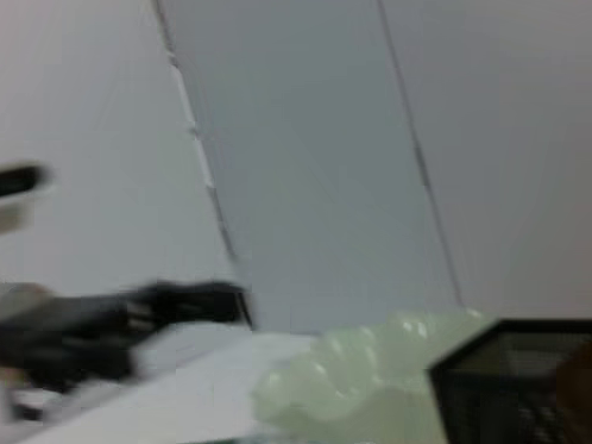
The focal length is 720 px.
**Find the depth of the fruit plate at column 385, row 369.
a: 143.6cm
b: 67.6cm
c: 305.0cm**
b

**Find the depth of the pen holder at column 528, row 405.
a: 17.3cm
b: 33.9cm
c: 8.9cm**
b

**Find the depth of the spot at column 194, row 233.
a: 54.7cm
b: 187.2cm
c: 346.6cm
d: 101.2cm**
d

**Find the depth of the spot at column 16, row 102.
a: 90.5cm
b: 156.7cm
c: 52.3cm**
a

